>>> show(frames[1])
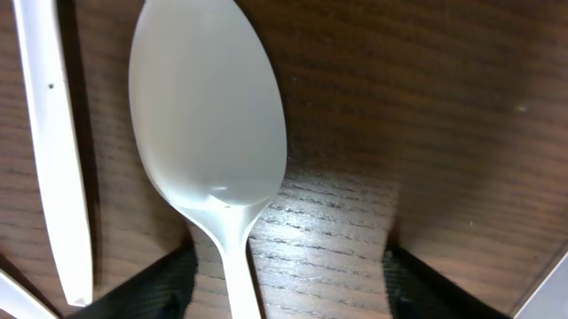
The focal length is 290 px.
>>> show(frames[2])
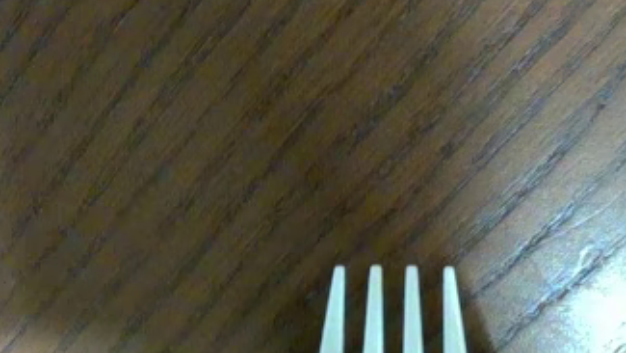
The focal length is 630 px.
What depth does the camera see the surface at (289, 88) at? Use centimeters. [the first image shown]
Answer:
6.9 centimetres
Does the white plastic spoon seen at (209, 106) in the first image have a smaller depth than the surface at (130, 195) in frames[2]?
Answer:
Yep
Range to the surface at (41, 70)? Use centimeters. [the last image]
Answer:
8.9 centimetres
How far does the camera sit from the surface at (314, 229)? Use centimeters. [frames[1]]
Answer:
8.9 centimetres
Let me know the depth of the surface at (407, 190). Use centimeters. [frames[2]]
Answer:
8.6 centimetres
